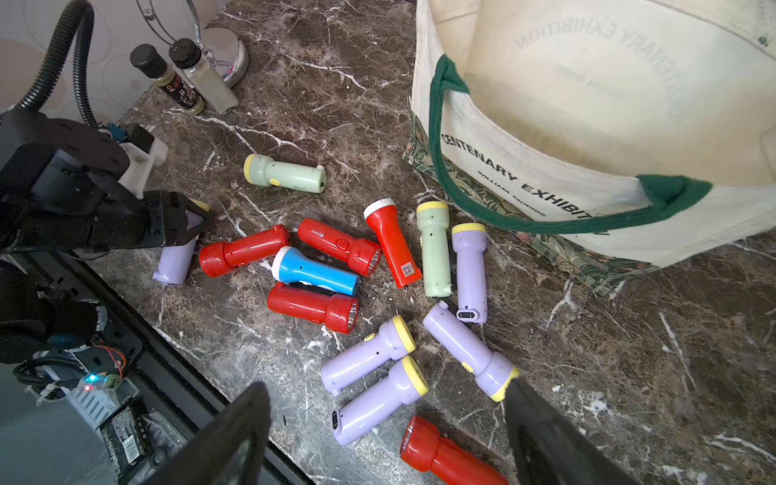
[request] From the camera, which is not to the right of the other, the red flashlight at [222, 256] or the lilac flashlight at [389, 344]? Format: JSON
[reply] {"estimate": "the red flashlight"}
[request] To move the pale green flashlight at [265, 172] to the centre of the picture, should it be slid right or left? Format: JSON
[reply] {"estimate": "right"}
[request] If the photo were flipped upside down, which of the lilac flashlight at [389, 344] or the pale green flashlight at [265, 172] would end up nearer the top edge? Format: JSON
[reply] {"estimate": "the lilac flashlight"}
[request] Would sliding the red flashlight at [222, 256] leftward in the image start closing the horizontal gap to the lilac flashlight at [389, 344]? Format: JSON
[reply] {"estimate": "no"}
[request] Suppose the pale green flashlight at [265, 172] gets nudged to the left in the picture; would it end up more centred? Format: JSON
[reply] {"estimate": "no"}
